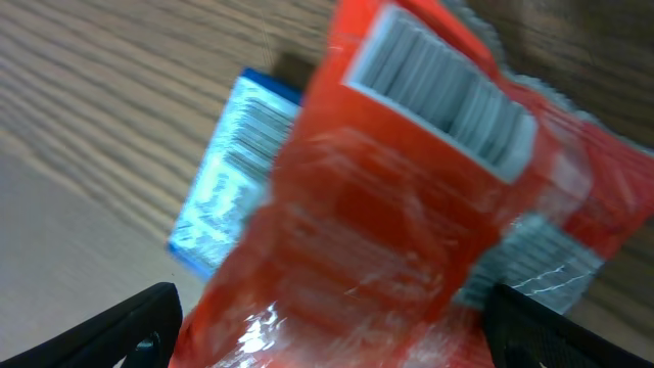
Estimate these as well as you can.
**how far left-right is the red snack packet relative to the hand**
2.9 centimeters right

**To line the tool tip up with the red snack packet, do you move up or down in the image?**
up

